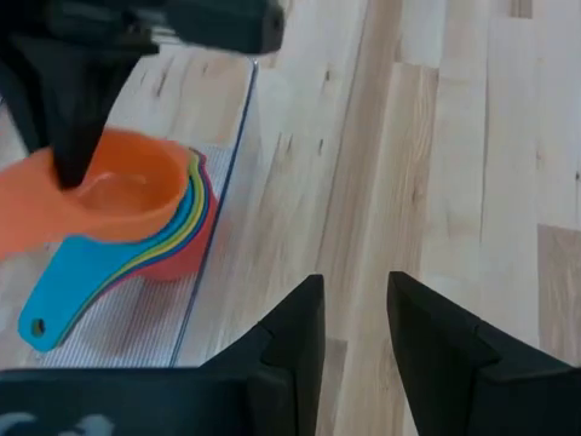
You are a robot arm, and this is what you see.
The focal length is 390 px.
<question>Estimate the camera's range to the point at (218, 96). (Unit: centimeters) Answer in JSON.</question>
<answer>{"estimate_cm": 37.0}</answer>
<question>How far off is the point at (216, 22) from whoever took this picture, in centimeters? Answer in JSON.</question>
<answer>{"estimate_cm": 13.4}</answer>
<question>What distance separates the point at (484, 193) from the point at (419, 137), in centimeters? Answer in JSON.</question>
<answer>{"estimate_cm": 7.2}</answer>
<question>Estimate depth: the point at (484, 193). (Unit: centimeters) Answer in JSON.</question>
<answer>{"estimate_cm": 30.6}</answer>
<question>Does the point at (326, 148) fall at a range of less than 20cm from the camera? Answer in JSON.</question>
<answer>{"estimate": false}</answer>
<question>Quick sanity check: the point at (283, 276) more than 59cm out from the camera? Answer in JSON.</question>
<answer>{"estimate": false}</answer>
